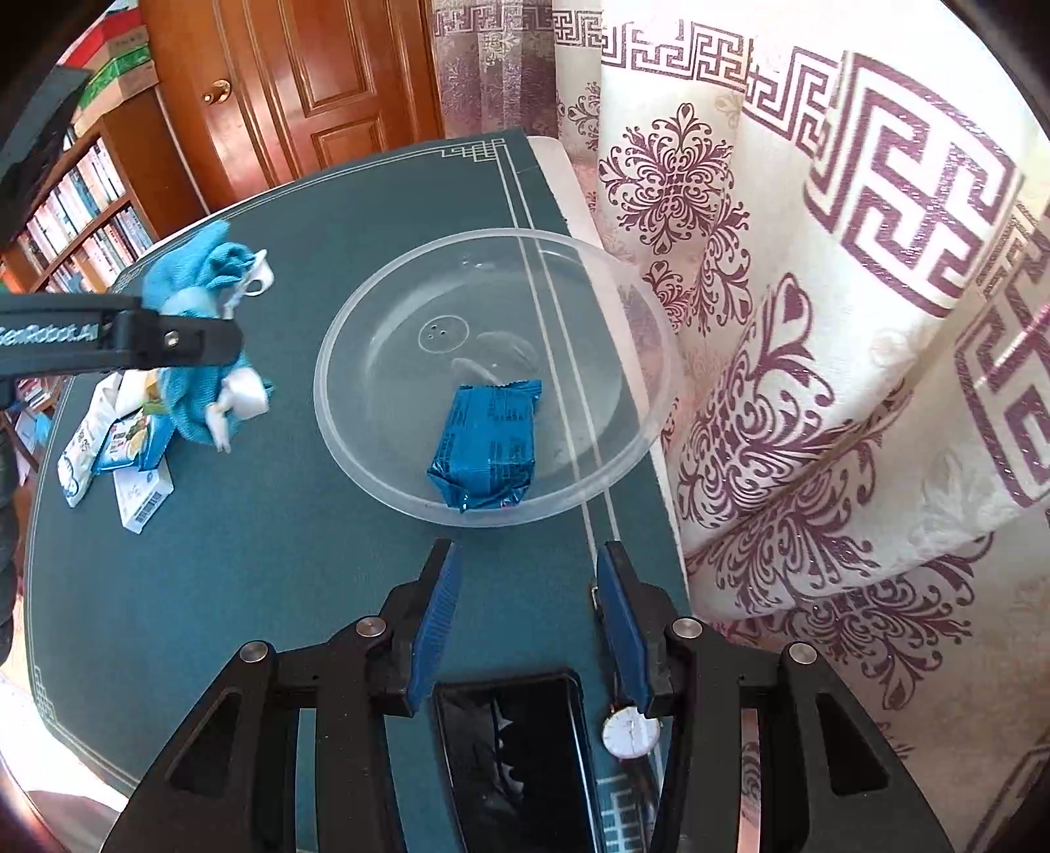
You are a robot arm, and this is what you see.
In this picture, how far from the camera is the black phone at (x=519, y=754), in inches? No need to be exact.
6 in
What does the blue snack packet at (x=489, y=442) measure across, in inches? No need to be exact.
2 in
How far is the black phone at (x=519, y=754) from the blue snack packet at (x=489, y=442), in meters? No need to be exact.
0.16 m
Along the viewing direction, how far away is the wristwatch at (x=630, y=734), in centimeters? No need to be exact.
16 cm
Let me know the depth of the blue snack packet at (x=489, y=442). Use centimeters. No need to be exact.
19 cm
